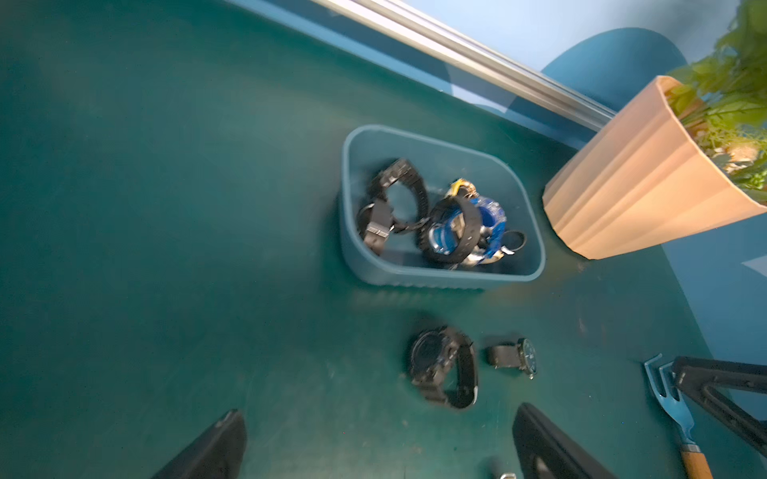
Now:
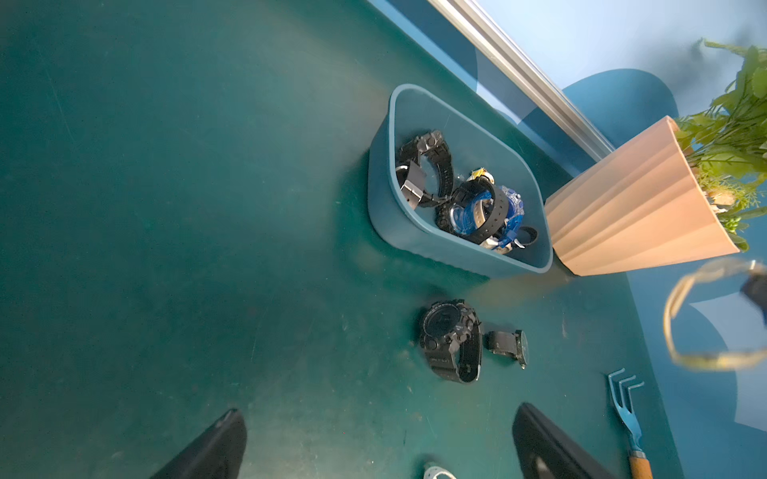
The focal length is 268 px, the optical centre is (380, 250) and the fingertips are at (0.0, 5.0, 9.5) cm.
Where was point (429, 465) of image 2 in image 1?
out of view
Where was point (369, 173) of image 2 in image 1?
[339, 218]
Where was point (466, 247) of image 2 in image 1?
[439, 276]
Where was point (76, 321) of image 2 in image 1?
[92, 421]
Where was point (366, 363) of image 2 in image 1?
[356, 405]
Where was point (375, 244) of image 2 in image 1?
[355, 284]
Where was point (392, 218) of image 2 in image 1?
[361, 262]
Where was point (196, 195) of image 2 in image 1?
[180, 283]
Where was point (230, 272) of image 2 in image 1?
[217, 346]
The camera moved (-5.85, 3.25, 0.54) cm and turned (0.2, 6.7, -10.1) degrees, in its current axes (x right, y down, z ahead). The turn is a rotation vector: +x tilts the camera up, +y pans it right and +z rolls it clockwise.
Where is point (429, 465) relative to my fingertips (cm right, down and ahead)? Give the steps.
Match in image 1: out of view, so can't triangulate
Depth by eye ~ 23.1 cm
Right of the camera ~ 4.3 cm
Down from the camera ~ 17.4 cm
From the fingertips = (right, down, depth) - fingertips = (4.3, 17.4, 23.1) - (0.0, 5.0, 9.5) = (4.3, 12.4, 13.6) cm
Is that point where the fingertips would close? no
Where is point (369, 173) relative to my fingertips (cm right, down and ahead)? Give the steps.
Match in image 1: (339, 218)
Lens distortion: small
Without the rotation = (339, 218) rotated by (-0.2, -6.7, 10.1) degrees = (313, 209)
Shift in x = 313 - 369 = -56 px
Pixels from centre = 313 - 380 = -67 px
Depth = (focal length * move right - pixels from centre * move ahead) / shift = (268 * (-5.85) - (-67) * 0.54) / (-56) = (-1567.8 - (-36.18)) / (-56) = -1531.62 / (-56) = 27.4 cm
Right of the camera ~ -1.1 cm
Down from the camera ~ -7.3 cm
From the fingertips = (right, down, depth) - fingertips = (-1.1, -7.3, 27.4) - (0.0, 5.0, 9.5) = (-1.1, -12.3, 17.9) cm
Is that point where the fingertips would close? no
